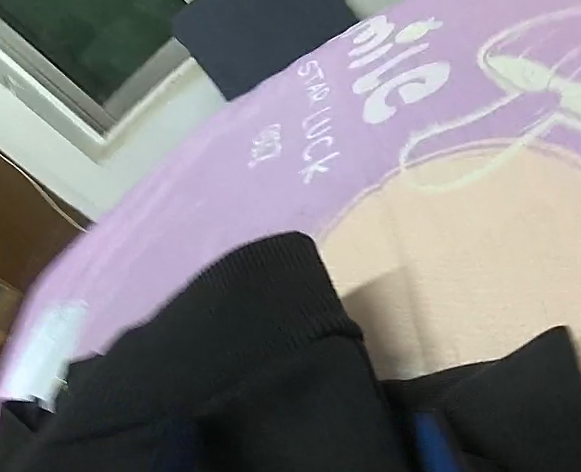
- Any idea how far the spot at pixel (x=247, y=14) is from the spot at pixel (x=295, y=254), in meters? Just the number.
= 0.978
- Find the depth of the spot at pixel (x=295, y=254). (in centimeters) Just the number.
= 15.0
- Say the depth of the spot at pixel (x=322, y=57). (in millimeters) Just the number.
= 384
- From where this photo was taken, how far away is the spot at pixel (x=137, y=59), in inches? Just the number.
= 48.0
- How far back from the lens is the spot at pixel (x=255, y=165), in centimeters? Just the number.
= 32.5
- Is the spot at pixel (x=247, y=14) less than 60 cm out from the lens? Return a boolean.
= false
